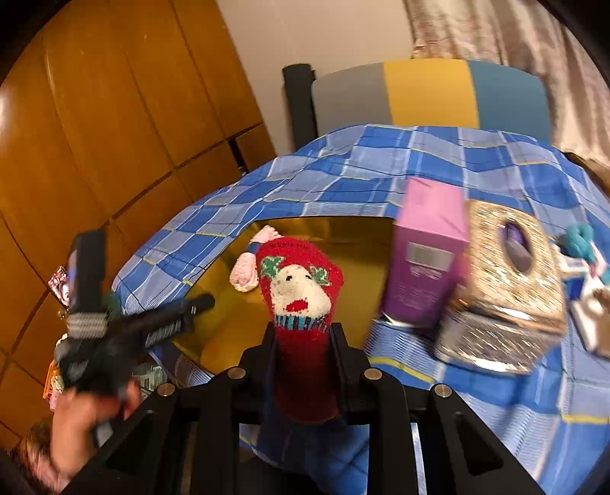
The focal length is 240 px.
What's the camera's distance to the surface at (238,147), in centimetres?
121.2

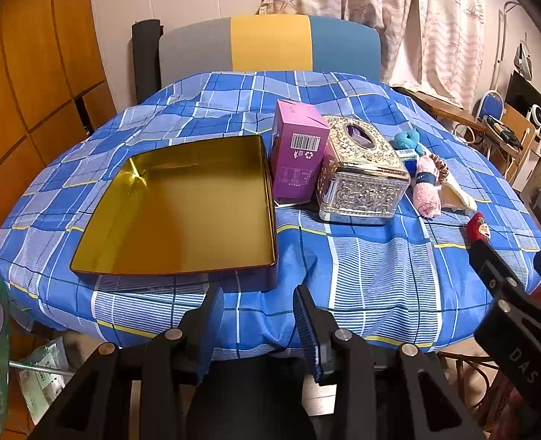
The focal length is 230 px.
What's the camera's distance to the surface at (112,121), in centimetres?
68.8

